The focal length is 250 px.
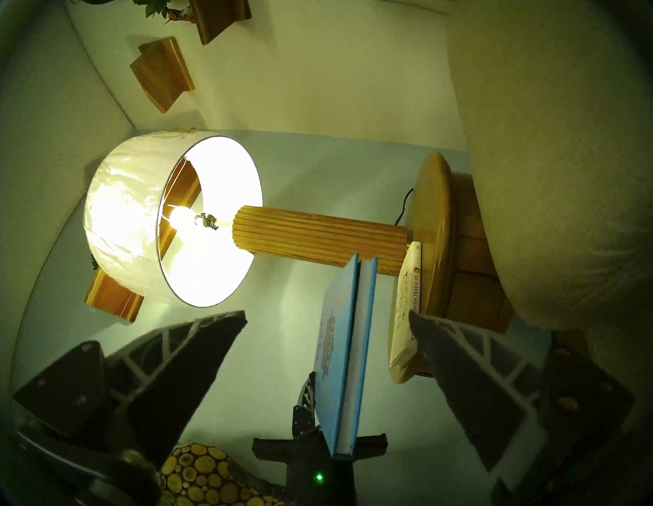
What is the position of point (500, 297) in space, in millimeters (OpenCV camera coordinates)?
(245, 63, 332)

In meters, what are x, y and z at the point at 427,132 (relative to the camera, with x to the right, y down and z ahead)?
(0.486, -0.578, 1.142)

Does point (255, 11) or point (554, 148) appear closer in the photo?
point (554, 148)

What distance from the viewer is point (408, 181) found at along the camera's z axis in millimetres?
1129

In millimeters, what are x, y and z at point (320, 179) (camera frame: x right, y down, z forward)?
(-28, -351, 1172)

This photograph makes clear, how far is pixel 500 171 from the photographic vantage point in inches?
6.33

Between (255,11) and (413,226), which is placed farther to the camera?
(255,11)

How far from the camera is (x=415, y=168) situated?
1.157 meters

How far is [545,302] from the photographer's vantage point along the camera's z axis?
5.15 inches

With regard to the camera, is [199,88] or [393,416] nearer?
[393,416]

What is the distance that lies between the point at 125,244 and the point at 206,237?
0.464 meters

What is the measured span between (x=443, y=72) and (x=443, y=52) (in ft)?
0.263

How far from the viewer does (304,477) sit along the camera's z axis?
0.200m

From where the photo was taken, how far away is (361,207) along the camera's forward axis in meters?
1.082

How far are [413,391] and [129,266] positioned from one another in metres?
0.858

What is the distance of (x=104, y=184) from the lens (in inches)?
18.35

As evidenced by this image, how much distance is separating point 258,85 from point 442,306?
1285mm

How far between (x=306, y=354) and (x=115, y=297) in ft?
2.561

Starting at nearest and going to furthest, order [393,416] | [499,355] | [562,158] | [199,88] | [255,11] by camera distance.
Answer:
[499,355]
[562,158]
[393,416]
[255,11]
[199,88]

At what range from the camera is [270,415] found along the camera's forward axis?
2.452ft

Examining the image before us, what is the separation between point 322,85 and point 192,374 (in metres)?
1.269

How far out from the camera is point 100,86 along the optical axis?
1.185m

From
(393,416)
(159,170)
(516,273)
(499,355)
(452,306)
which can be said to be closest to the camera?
(499,355)
